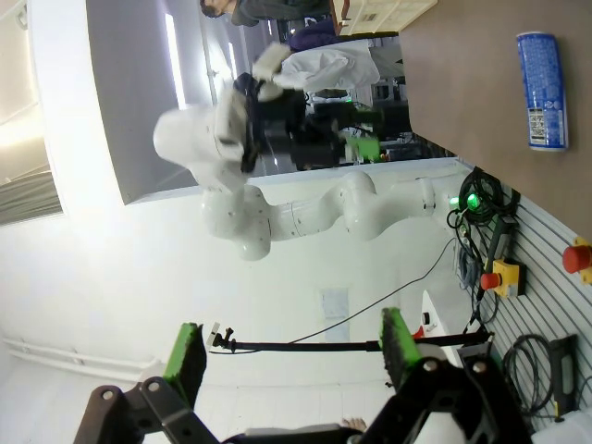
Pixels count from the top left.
depth reading for pixel (124, 283): 7.2ft
range to pixel (532, 167): 1.2ft
estimated 3D distance, pixel (162, 300) to pixel (332, 229): 4.3ft
